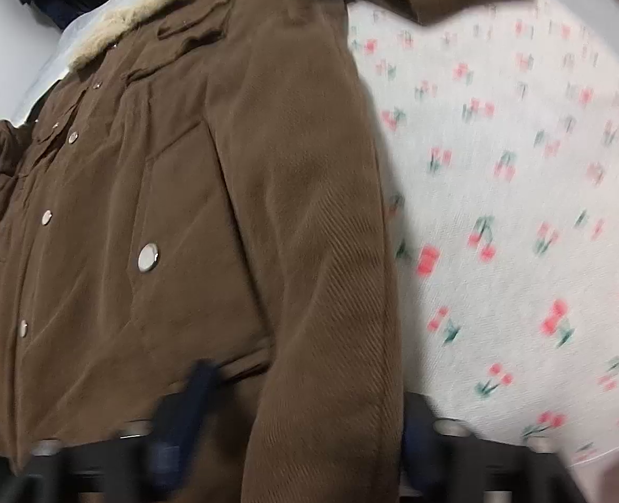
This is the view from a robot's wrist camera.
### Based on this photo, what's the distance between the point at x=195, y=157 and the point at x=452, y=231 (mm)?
142

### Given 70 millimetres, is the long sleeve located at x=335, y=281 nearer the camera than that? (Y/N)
N.

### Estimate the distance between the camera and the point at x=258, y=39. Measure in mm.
192

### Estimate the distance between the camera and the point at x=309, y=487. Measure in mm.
68

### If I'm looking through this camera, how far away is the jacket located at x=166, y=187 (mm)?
173

